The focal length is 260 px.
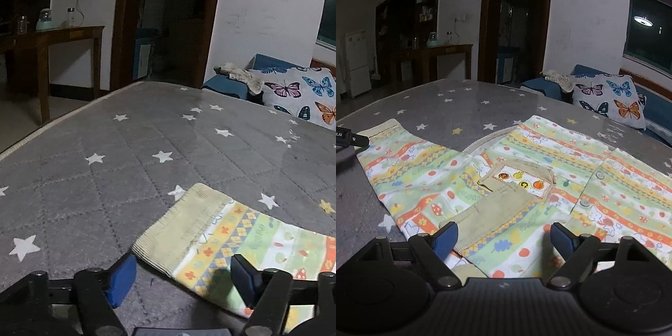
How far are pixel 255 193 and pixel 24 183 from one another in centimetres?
24.1

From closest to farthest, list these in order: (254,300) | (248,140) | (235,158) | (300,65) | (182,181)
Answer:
(254,300), (182,181), (235,158), (248,140), (300,65)

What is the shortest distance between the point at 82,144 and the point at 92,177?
0.241ft

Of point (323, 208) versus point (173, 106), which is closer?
point (323, 208)

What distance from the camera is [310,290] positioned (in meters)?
0.08

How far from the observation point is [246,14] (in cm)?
158.3

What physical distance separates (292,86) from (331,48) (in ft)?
3.45

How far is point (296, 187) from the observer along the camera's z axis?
274 mm

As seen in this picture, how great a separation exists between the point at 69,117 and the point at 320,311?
1.319ft

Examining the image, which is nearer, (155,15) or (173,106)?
(173,106)

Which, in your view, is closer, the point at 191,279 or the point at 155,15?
the point at 191,279

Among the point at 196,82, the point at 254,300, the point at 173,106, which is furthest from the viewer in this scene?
the point at 196,82

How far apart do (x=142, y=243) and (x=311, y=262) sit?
134 millimetres

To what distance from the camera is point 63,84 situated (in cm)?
241.5

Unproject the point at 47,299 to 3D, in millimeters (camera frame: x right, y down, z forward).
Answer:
(-41, 42, 70)

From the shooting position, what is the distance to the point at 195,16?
316.9 centimetres

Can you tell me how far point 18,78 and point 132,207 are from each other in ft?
11.27

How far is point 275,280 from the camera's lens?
0.284 ft

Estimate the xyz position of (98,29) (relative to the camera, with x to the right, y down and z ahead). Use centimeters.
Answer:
(-62.3, -123.4, 197.0)

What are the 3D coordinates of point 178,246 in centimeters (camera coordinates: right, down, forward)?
(0.7, 5.6, 17.7)

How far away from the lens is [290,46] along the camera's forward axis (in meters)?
1.58

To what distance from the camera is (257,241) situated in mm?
188

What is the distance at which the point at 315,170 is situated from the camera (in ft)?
1.05
